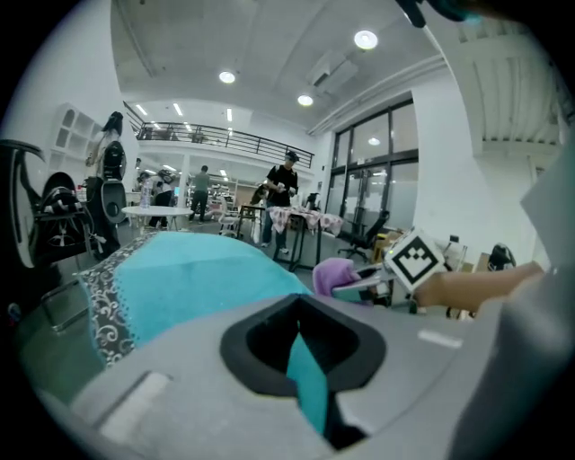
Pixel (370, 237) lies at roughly 2.42 m from the camera.
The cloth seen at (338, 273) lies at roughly 0.24 m from the camera.
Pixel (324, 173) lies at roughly 5.27 m from the camera.
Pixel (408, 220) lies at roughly 2.75 m from the camera.
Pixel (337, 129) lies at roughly 4.77 m from the camera.
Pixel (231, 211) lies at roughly 3.02 m from the camera.
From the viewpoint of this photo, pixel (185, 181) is 4.05 m away.
